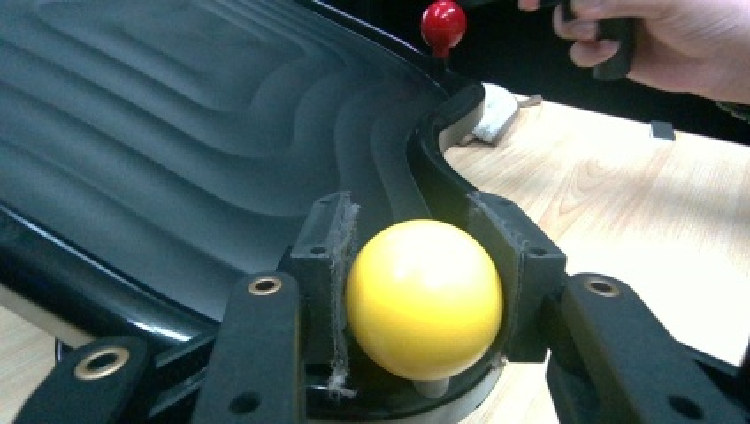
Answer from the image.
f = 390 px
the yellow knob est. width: 3.3 cm
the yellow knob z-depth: 7.4 cm
